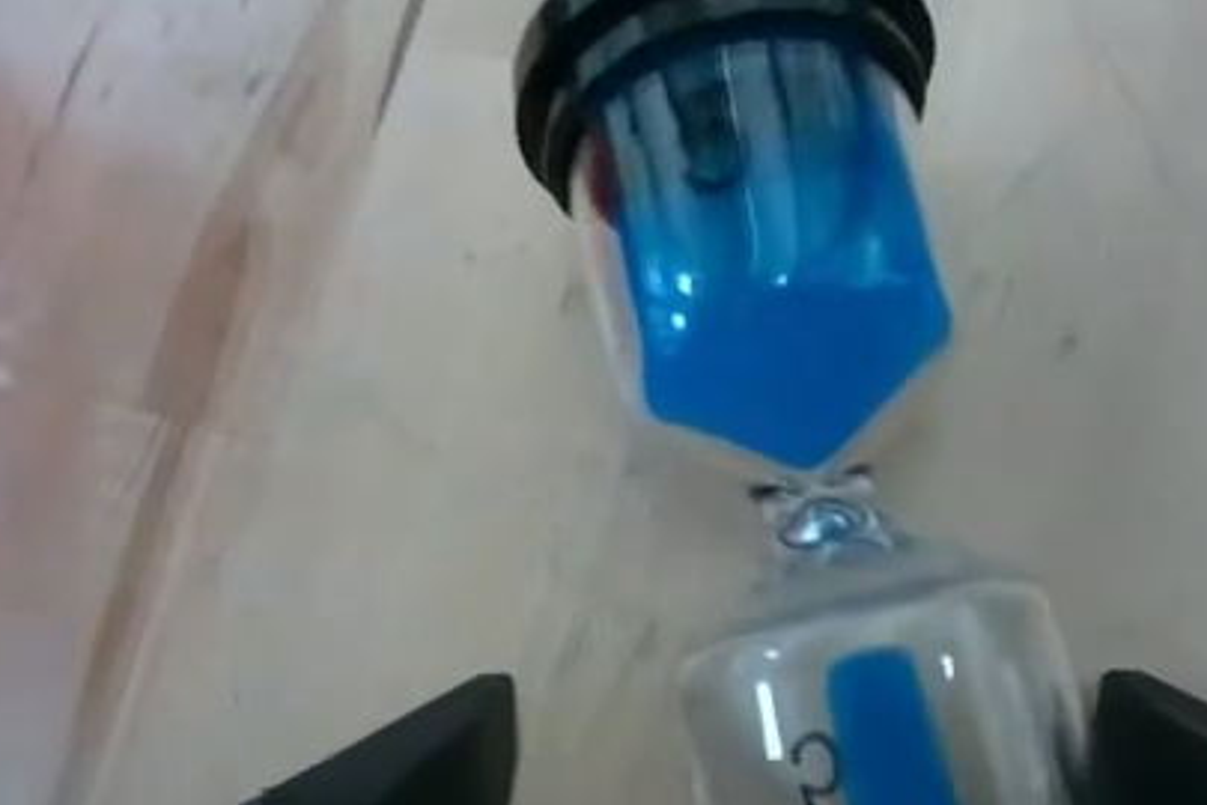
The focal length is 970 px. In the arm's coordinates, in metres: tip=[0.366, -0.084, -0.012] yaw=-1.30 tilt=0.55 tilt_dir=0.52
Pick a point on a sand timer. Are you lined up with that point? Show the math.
Sand timer: pixel (791, 445)
Spot straight below the gripper: (813, 710)
Offset right in the picture ≈ 0.000 m
Offset up in the picture ≈ 0.025 m
Picture right, in the arm's axes = (cos(yaw), sin(yaw)) = (cos(-1.30), sin(-1.30)) = (0.267, -0.964)
Picture up, in the arm's axes = (-sin(yaw), cos(yaw)) = (0.964, 0.267)
Move = offset right * picture right + offset up * picture up = 0.000 * (0.267, -0.964) + 0.025 * (0.964, 0.267) = (0.024, 0.007) m
Target = tip + move = (0.366, -0.084) + (0.024, 0.007) = (0.390, -0.077) m
Distance to move = sqrt(0.024^2 + 0.007^2) = 0.025 m
Lined up (within 0.02 m)? 0.025 >= 0.02, so no
